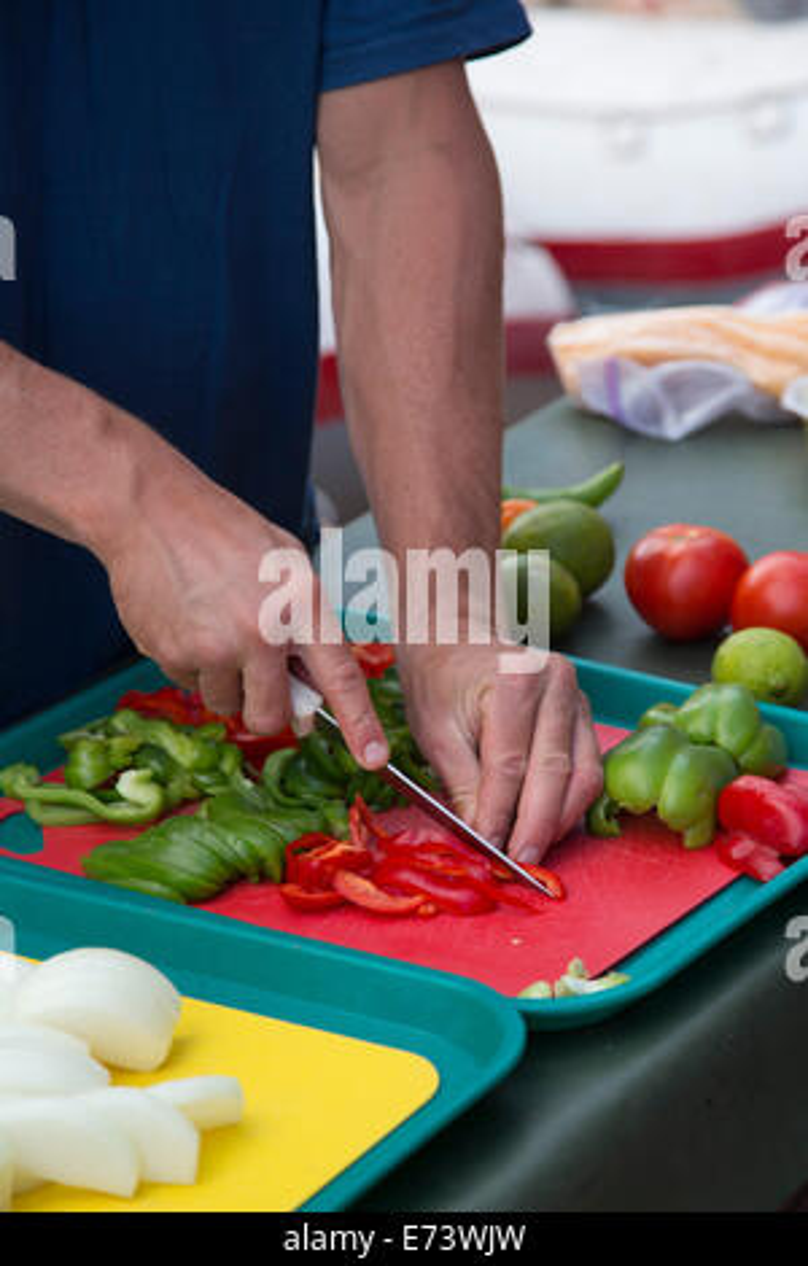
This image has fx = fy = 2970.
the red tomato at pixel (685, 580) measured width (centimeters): 8.6
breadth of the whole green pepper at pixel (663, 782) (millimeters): 81
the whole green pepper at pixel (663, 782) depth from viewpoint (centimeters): 181.0
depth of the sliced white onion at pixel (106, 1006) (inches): 59.4
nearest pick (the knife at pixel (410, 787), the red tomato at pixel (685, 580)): knife
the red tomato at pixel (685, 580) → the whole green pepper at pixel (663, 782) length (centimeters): 35.1
